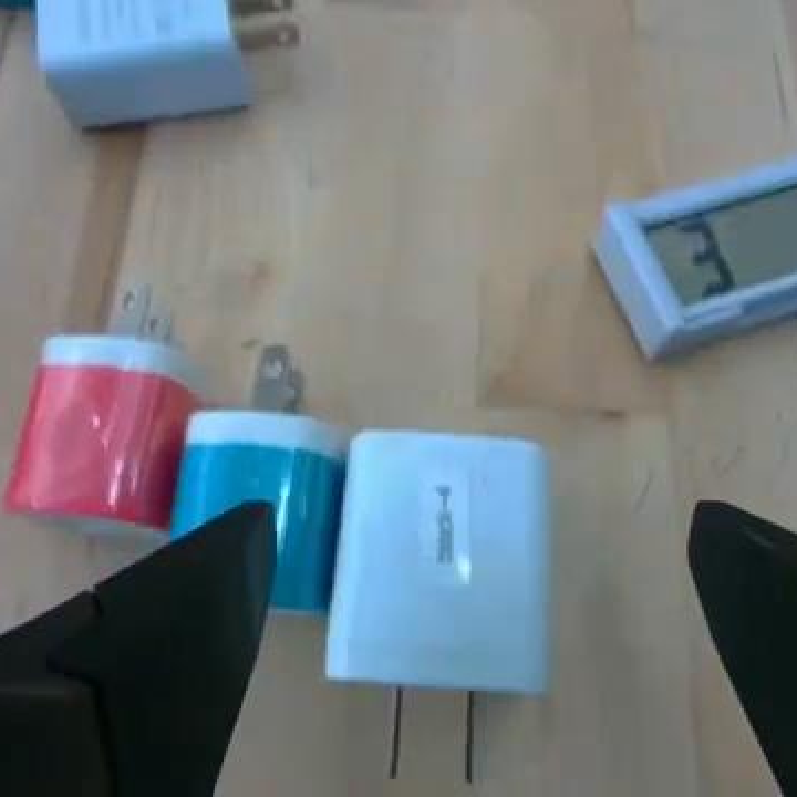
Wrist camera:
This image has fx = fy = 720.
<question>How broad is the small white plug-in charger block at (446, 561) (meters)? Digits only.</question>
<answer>0.036</answer>
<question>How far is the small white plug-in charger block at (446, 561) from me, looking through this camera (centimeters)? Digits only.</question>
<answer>12.2</answer>
